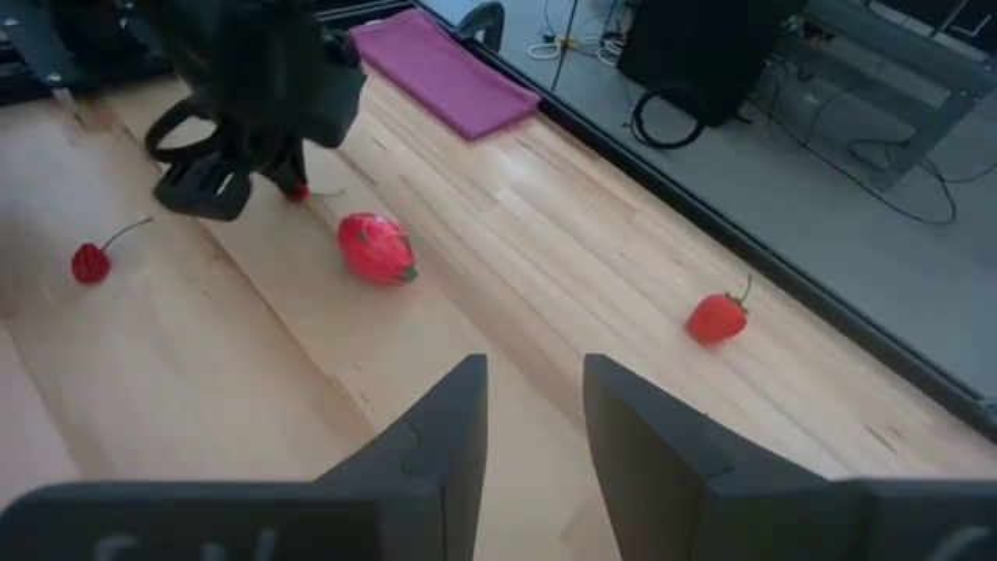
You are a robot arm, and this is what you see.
Which would a vertical shutter slit moving right-to-left across the frame expose first, the red strawberry located at 371,239 or the small red pepper located at 718,320?
a: the red strawberry
b: the small red pepper
Answer: b
Seen from the camera, which direction should I sweep my arm to get from the small red pepper located at 718,320 over to the red strawberry located at 371,239: left or right?
a: right
b: left
Answer: b
